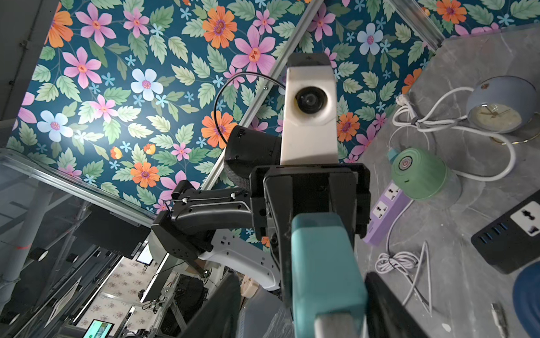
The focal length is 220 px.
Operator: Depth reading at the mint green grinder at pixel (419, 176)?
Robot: It's roughly 35.3 cm from the lens.
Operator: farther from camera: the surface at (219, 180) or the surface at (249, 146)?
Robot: The surface at (219, 180).
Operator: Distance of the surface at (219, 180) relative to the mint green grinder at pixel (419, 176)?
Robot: 63.6 cm or so.
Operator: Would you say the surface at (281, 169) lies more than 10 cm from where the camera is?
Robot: yep
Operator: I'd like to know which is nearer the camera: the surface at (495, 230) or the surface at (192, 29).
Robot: That's the surface at (495, 230).
